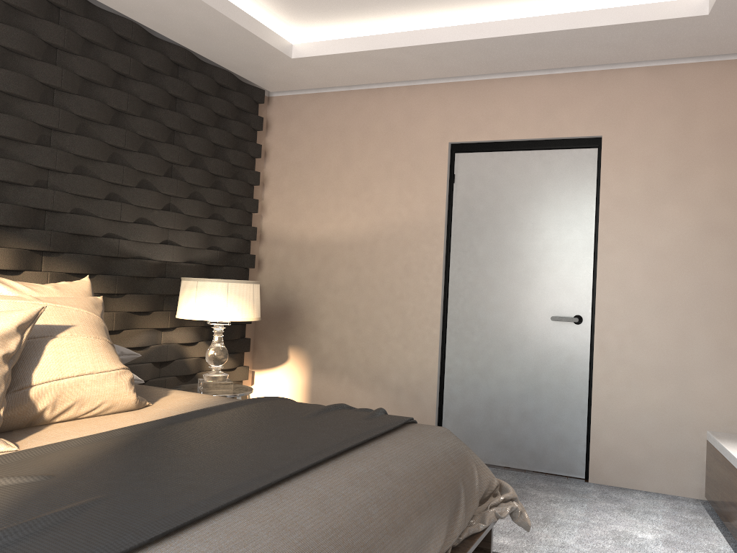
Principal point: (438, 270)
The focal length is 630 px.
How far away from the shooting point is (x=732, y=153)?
11.8 feet

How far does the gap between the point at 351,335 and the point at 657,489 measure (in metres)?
2.17

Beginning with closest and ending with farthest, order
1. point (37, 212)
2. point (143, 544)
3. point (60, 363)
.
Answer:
point (143, 544) → point (60, 363) → point (37, 212)

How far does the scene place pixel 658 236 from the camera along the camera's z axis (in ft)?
12.2

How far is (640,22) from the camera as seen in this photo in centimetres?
320

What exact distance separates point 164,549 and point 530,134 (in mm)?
3336

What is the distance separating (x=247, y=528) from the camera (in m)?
1.33

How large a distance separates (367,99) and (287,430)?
3.00m

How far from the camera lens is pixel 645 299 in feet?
12.2

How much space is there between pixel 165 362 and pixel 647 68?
340 centimetres

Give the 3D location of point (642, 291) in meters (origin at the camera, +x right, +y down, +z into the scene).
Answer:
(1.20, 0.12, 3.73)

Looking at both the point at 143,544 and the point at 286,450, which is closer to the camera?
the point at 143,544

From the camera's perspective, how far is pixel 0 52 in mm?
2820

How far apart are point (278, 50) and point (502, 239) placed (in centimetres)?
180

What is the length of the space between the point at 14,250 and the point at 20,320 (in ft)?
4.20

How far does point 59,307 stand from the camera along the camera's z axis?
2.15m

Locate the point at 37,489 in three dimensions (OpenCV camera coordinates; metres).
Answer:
(-0.85, 0.47, 1.35)

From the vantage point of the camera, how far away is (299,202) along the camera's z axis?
4630 millimetres

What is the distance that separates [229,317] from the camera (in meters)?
3.46

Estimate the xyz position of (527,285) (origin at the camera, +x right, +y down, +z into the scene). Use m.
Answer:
(0.57, 0.10, 4.04)

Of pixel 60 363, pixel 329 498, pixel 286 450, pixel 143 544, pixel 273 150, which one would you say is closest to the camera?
pixel 143 544

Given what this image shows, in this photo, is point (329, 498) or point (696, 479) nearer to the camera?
point (329, 498)

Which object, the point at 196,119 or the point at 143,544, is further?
the point at 196,119
